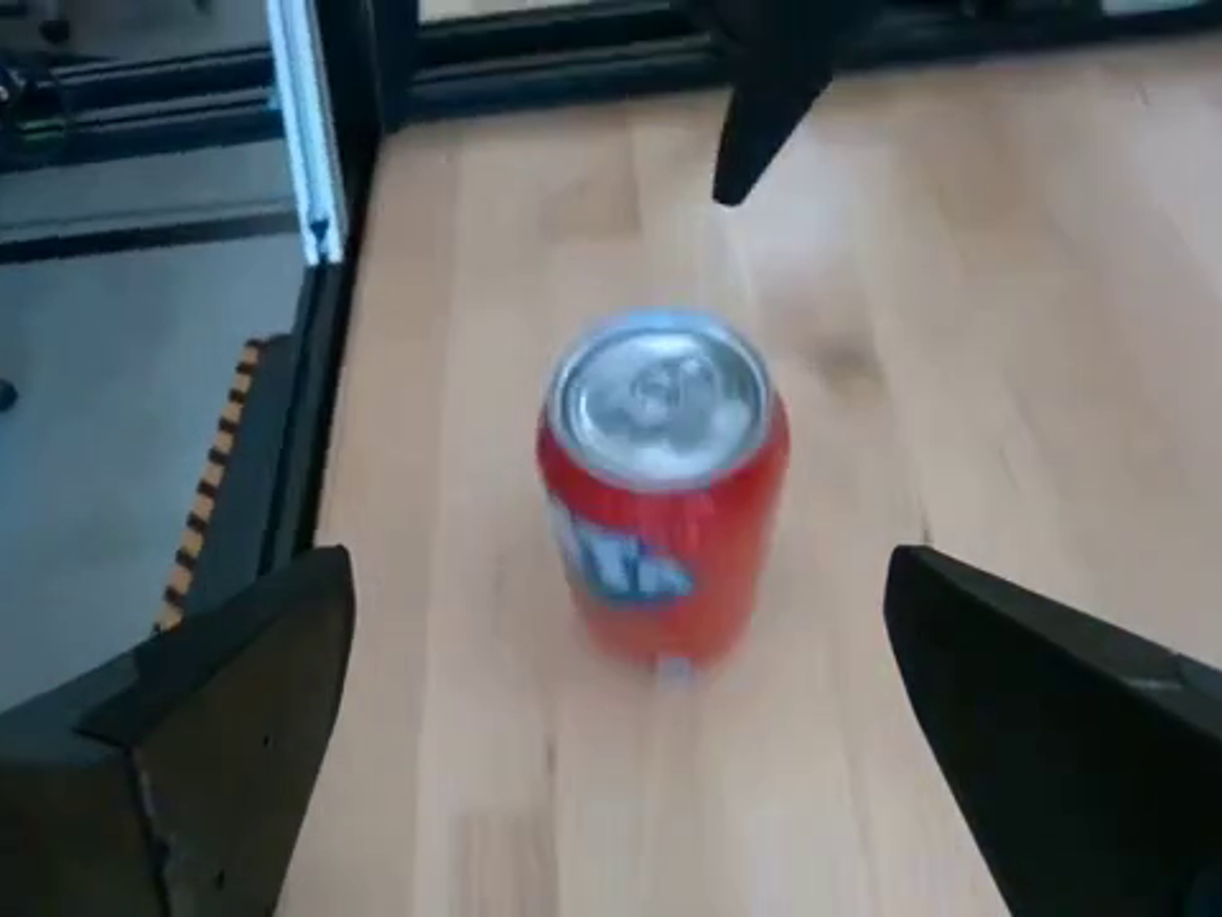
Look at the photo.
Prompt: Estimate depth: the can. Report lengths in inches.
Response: 8.0

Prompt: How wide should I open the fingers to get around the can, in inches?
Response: 2.4

